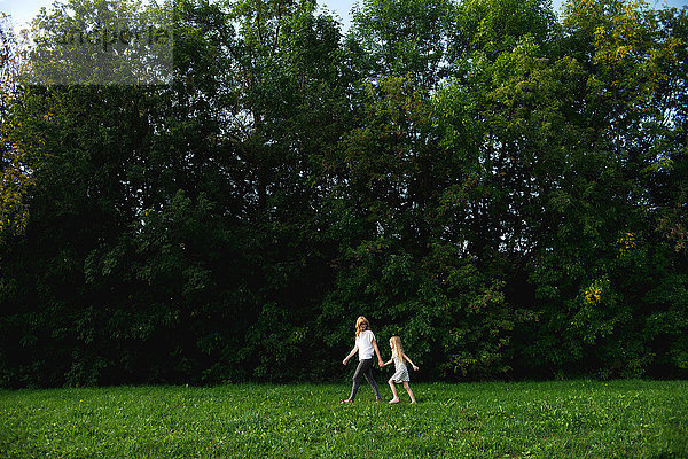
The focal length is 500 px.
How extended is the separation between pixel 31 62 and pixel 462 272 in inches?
655

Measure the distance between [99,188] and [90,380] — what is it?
21.1 feet

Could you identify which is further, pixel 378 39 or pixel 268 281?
pixel 378 39

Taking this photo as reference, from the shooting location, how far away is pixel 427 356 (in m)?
15.9

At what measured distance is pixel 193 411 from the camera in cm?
1106

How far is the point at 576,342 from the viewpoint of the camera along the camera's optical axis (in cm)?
1697

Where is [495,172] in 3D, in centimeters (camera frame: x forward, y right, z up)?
(1891, 577, 215)

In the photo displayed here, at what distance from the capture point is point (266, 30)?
22.6 m

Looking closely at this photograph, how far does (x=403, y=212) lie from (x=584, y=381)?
27.0 ft

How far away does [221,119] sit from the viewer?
20047 mm

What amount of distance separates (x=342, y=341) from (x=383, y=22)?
13734 mm

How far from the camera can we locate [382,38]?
71.1ft

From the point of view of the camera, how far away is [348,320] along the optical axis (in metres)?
17.3

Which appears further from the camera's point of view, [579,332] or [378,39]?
[378,39]

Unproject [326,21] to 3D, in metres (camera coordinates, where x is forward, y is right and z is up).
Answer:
(20.89, -0.75, 8.73)

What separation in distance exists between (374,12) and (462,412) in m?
17.7

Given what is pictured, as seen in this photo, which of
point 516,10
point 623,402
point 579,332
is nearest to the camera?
point 623,402

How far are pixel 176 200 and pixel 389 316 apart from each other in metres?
8.01

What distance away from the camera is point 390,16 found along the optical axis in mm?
21625

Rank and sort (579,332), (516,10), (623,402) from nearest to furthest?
(623,402) < (579,332) < (516,10)

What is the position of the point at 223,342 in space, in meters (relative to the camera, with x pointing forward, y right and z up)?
(17.42, -4.23, -3.95)

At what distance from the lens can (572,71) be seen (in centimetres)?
1748
